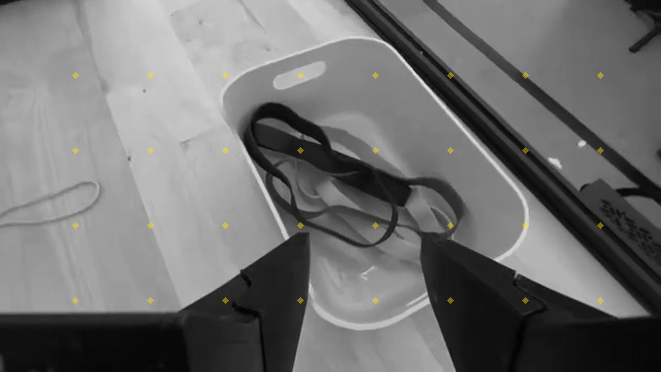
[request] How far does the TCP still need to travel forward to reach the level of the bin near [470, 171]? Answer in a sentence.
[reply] The forward distance from the fingertips along the tool axis to the bin near [470, 171] is 12.7 cm.
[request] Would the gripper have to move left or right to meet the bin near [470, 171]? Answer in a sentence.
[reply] The side of the gripper that the bin near [470, 171] is on is the right.
